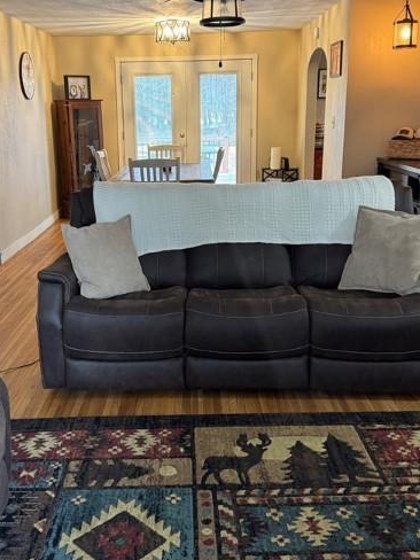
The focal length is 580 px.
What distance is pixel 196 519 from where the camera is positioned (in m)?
2.17

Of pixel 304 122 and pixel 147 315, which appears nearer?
pixel 147 315

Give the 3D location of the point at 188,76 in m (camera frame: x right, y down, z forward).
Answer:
(-0.29, -2.76, 7.66)

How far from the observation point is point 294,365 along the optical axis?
9.74ft

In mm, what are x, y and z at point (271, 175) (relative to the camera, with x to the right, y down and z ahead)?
(823, -1418, 7750)

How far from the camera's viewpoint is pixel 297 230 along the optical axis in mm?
3420

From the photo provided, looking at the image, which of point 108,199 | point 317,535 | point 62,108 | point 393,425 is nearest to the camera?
point 317,535

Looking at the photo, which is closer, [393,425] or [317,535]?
[317,535]

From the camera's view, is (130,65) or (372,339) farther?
(130,65)

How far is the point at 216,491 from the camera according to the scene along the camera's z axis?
7.58ft

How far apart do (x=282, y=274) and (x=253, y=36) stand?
5242 millimetres

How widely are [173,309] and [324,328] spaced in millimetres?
749

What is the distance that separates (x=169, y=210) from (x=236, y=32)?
4973mm

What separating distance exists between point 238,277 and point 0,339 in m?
1.64

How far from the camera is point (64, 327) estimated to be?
9.56ft

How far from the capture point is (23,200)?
626 centimetres

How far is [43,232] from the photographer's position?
696 cm

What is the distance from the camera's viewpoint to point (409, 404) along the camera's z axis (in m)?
2.99

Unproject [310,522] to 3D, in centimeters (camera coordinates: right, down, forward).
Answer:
(36, 87, 216)

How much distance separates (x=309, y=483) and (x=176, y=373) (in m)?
0.89

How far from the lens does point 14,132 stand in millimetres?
5909

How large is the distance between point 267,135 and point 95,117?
2.36m

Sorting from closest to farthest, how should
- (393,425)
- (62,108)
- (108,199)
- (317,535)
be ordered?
(317,535) < (393,425) < (108,199) < (62,108)
